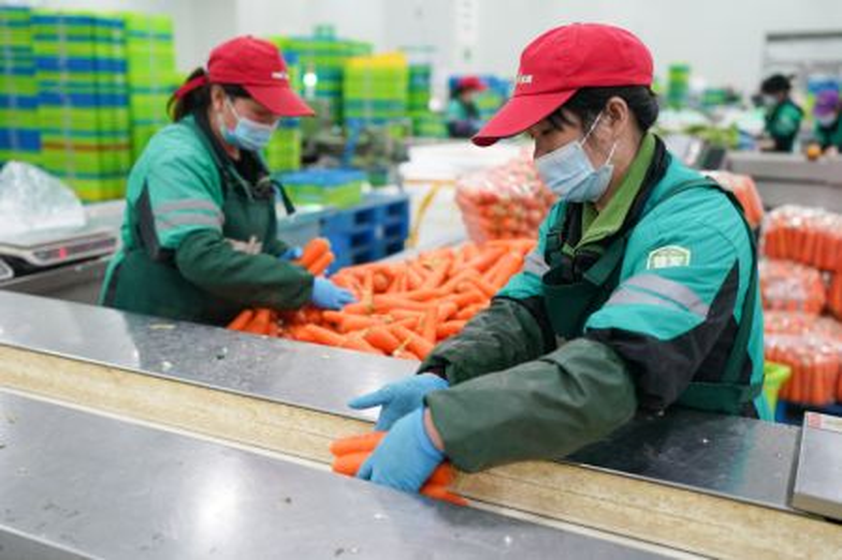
the red baseball cap seen at (567, 73) estimated length: 0.25 m.
farther one between the pile of carrot seen at (408, 300) and the red baseball cap seen at (567, 73): The pile of carrot.
greater camera distance (the white face mask seen at (575, 171), the dark green sleeve seen at (536, 407)): The white face mask.
